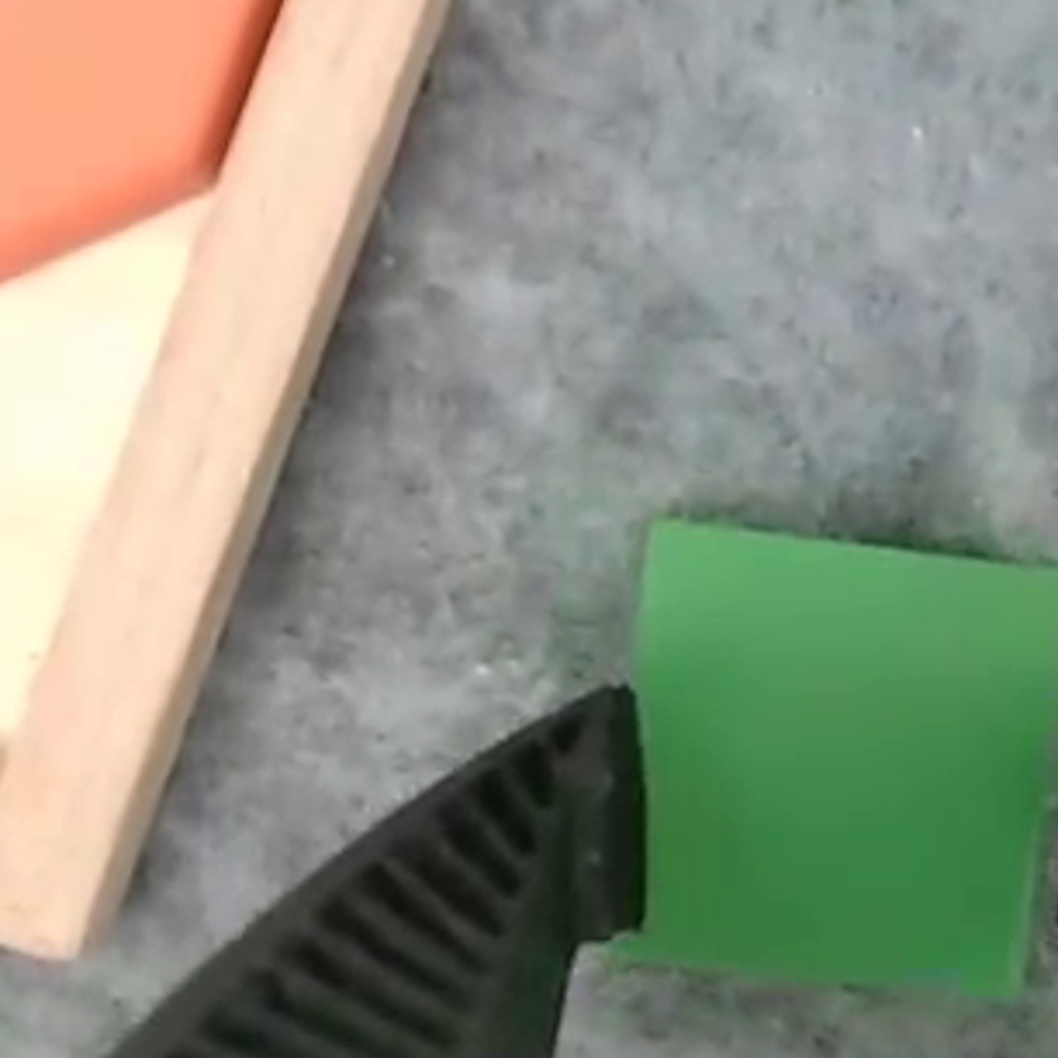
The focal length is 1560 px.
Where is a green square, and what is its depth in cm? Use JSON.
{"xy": [841, 755], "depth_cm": 13.2}
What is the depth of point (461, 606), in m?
0.140
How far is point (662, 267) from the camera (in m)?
0.141
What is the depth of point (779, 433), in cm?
14.1
